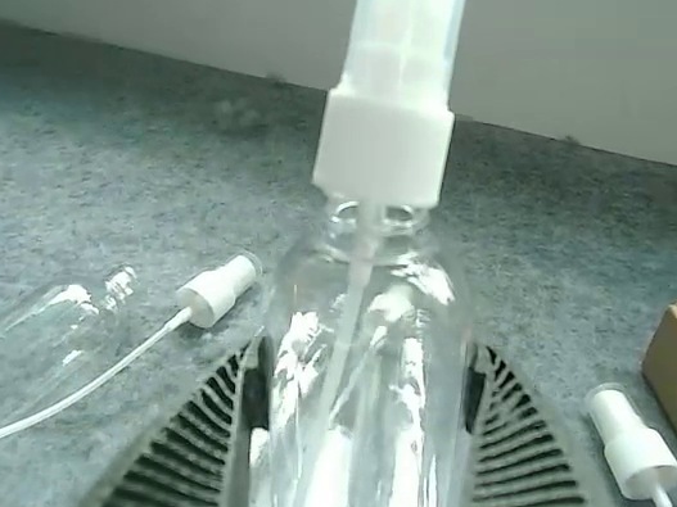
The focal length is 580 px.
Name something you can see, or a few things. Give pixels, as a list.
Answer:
- clear upright bottle [369,322]

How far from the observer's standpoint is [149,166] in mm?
385

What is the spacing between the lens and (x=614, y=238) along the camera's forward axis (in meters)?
0.340

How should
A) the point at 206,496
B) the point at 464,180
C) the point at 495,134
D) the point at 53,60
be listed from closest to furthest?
the point at 206,496 < the point at 464,180 < the point at 495,134 < the point at 53,60

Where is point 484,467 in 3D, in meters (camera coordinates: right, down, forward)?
(0.024, 0.035, 0.094)

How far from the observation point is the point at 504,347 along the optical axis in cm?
27.2

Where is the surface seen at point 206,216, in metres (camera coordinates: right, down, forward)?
(-0.078, -0.022, 0.345)

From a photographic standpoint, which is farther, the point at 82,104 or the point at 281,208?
the point at 82,104

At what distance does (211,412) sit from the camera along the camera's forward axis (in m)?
0.099

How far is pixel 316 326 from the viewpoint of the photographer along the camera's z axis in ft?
0.343

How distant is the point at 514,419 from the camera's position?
0.101m

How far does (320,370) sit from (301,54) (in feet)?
1.373

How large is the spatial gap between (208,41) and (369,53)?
460 millimetres

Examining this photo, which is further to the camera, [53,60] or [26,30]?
[26,30]

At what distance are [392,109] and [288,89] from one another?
41.6cm

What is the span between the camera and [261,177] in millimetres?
380

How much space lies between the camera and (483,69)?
43.0cm

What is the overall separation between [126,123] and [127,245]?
0.144 m
